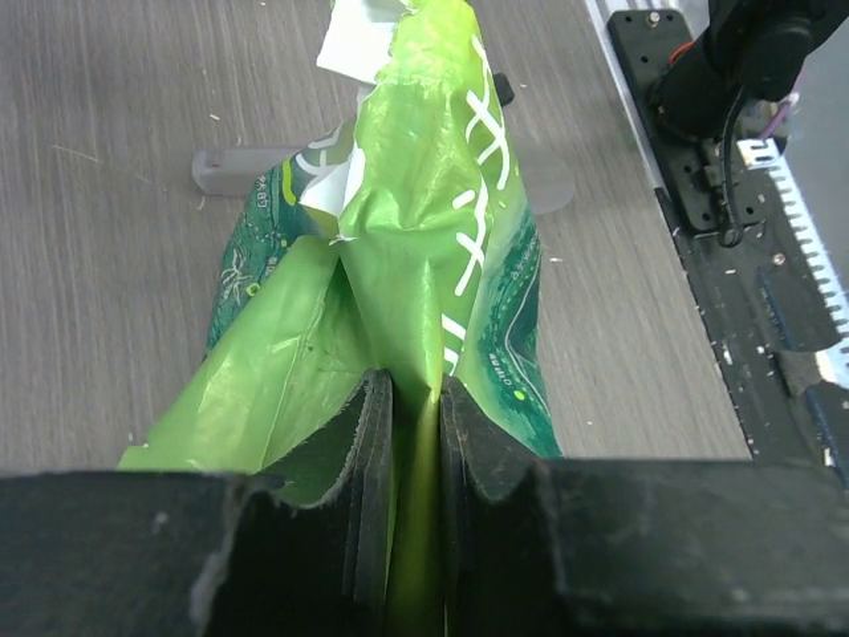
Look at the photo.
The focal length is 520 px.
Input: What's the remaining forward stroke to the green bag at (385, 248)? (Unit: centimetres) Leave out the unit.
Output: 2.6
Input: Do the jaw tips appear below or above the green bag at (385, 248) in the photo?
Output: below
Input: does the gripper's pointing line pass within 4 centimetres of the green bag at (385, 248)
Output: yep
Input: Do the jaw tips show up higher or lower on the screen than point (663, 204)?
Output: lower
